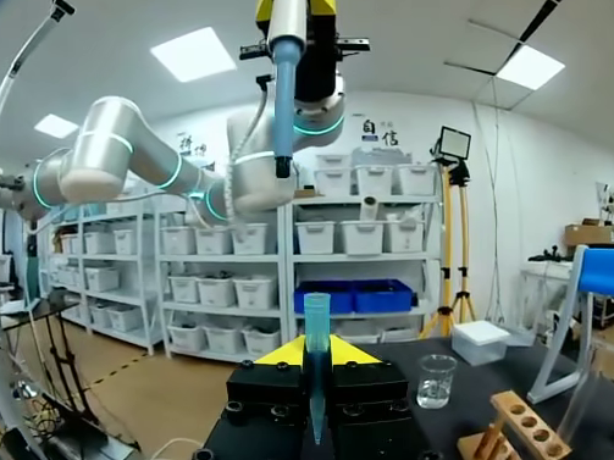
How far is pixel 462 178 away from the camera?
1761mm

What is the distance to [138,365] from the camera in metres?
1.690

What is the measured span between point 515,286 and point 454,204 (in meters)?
1.200

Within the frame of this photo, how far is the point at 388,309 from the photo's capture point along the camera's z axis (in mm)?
1693

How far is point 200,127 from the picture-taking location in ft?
8.567

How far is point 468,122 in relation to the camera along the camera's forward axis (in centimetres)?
223.1

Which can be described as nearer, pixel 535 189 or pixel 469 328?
pixel 469 328

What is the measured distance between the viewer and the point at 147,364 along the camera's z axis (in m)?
1.740

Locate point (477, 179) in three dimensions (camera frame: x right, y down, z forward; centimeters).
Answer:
(173.4, -54.0, 218.6)

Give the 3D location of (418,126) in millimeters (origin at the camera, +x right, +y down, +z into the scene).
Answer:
(1111, -1072, 2301)

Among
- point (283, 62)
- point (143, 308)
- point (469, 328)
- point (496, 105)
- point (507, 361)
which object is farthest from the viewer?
point (496, 105)

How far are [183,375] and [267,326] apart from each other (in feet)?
2.834

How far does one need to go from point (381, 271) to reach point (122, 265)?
3011 millimetres

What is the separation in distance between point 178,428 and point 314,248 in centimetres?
154.5

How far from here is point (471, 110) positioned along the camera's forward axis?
2231 mm

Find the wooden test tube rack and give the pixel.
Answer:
(534,427)

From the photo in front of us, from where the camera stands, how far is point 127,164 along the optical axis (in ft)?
1.218

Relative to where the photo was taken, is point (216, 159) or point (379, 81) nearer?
point (379, 81)
